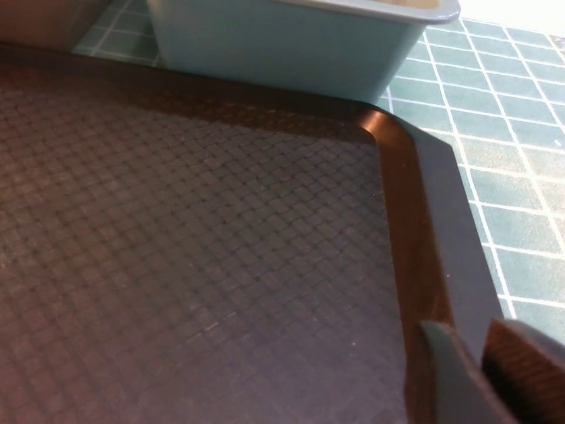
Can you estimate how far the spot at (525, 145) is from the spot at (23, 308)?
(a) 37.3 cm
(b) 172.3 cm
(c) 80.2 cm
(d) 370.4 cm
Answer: a
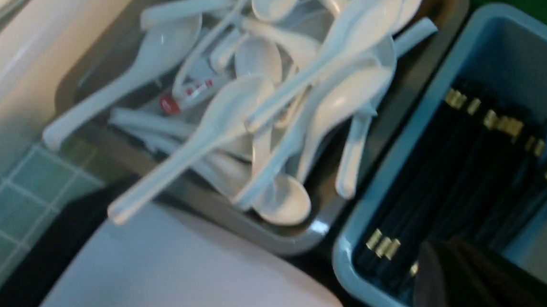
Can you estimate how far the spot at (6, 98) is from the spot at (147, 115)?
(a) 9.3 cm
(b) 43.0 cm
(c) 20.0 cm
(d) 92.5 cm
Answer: a
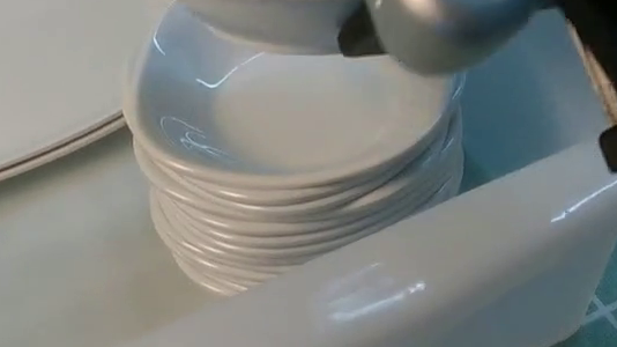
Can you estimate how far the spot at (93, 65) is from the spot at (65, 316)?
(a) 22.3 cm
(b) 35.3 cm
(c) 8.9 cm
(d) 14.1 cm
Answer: d
